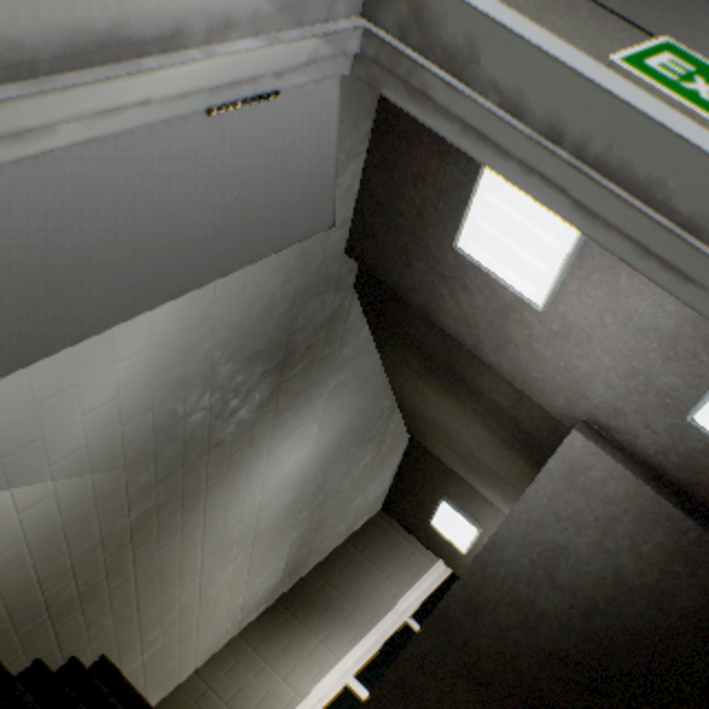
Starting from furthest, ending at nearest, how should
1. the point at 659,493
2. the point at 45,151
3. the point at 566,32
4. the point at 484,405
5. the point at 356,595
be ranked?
1. the point at 356,595
2. the point at 484,405
3. the point at 659,493
4. the point at 566,32
5. the point at 45,151

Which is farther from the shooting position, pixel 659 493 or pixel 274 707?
pixel 274 707

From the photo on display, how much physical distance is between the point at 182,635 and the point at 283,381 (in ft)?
8.61

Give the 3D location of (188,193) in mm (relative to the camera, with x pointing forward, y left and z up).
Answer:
(1442, 307, 301)

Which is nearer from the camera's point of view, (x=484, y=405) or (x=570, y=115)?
(x=570, y=115)

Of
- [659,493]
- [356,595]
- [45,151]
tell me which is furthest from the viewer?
[356,595]

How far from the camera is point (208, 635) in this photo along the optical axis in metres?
6.03

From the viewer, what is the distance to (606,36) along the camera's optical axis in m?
1.53

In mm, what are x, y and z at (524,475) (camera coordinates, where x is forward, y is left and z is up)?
(4578, -1151, -824)

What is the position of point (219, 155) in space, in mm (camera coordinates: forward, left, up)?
(1456, 251, 376)

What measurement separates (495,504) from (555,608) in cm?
322

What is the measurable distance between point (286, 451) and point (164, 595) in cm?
125

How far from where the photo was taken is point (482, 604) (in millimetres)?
3308

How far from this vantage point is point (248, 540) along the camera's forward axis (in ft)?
17.5

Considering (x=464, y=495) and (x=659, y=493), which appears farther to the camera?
(x=464, y=495)

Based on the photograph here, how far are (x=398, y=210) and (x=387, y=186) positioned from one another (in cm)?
12

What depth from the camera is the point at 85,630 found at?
4.21m

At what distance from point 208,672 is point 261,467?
2824 mm

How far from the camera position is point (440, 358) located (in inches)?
153

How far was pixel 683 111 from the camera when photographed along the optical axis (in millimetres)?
1295

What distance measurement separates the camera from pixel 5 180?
3.85ft

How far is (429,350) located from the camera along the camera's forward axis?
3.93 m

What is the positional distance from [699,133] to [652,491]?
2113 mm
